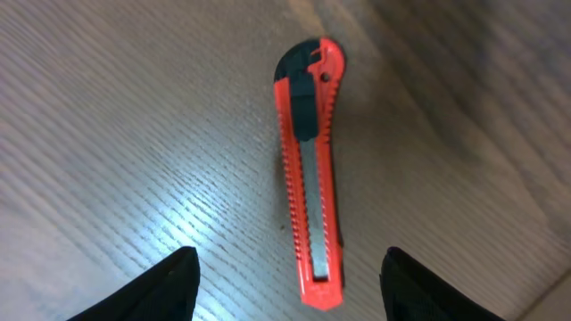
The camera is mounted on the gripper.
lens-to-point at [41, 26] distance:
15.7 cm
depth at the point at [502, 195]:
16.6 cm
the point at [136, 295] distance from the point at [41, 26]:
17.3 cm
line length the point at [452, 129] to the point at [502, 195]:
4.9 cm
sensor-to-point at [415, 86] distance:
16.0 cm
